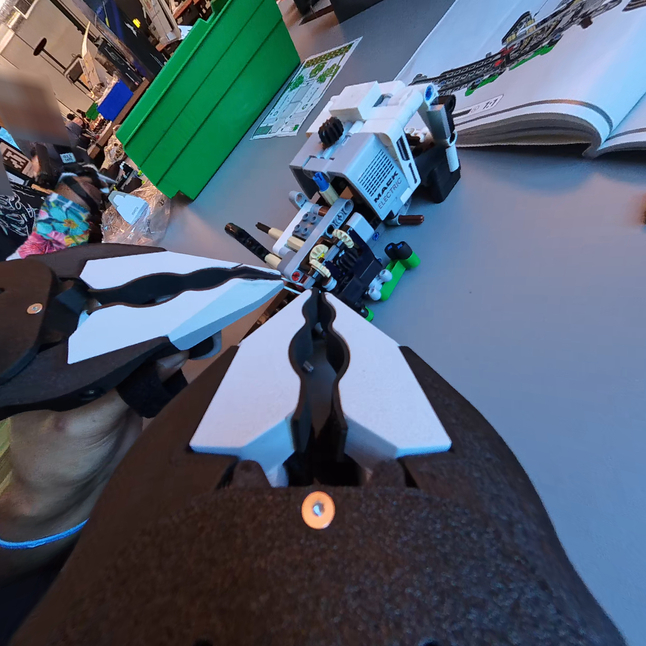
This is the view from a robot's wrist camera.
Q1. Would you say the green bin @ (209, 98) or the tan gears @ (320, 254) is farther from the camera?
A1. My answer is the green bin.

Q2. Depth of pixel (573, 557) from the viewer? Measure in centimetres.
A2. It's roughly 8.8 centimetres from the lens.

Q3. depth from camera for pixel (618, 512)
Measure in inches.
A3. Estimated at 3.4 inches.

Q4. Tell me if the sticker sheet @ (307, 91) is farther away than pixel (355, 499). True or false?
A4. True.

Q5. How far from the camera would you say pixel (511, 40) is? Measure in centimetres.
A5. Approximately 18.3 centimetres.

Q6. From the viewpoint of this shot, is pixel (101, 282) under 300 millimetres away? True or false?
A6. True.

